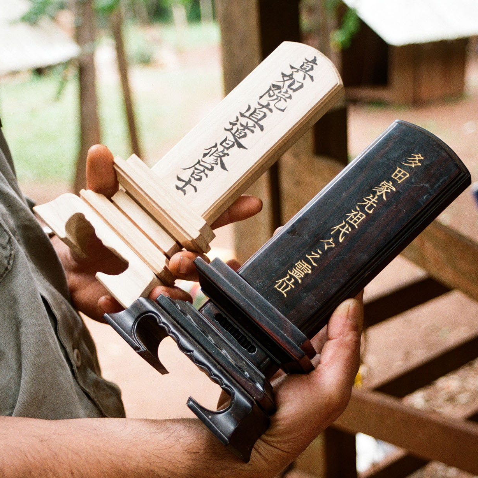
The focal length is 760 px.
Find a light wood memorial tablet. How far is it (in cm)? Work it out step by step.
Location: (199, 171)
Opposite edges: (79, 253), (331, 61)
Size in pixels = sqrt((331 - 79)^2 + (253 - 61)^2) = 317 px
Physical size: about 22.0 cm
Distance = focal length * physical size / size in pixels = 760 * 22.0 / 317 = 52.7 cm
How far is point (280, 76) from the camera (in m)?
0.542
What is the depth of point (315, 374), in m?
0.458
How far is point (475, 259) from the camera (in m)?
0.695
